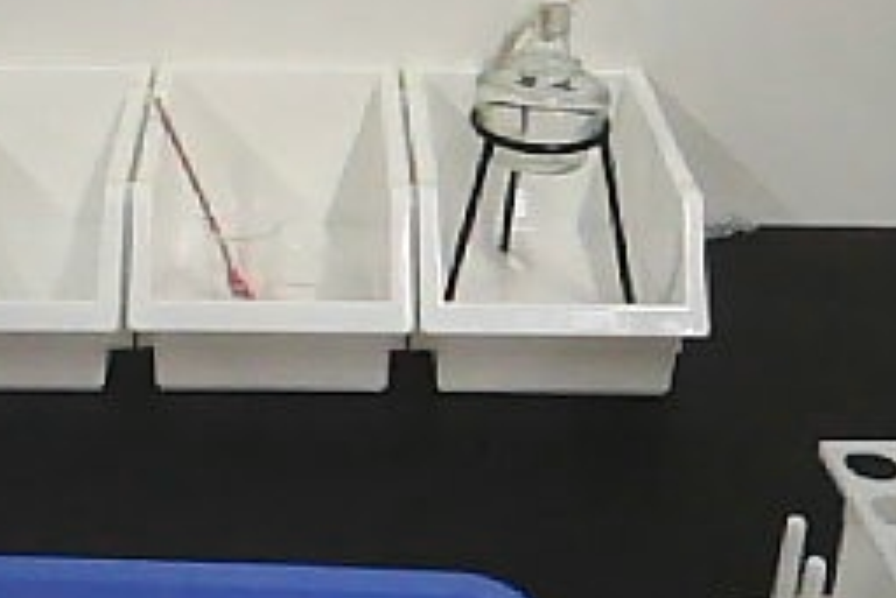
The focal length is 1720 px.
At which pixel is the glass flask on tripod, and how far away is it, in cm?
(544, 106), 100.5 cm
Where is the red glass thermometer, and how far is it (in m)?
(239, 281), 1.039 m
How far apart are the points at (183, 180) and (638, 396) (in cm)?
32.8
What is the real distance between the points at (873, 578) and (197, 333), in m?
0.37
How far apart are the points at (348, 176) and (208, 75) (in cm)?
11.3
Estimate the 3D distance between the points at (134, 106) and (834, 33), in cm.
44.6
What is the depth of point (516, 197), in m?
1.12
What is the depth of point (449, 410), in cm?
95.1
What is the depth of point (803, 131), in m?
1.11
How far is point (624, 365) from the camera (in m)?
0.94
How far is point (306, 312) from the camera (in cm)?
92.5
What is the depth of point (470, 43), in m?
1.09
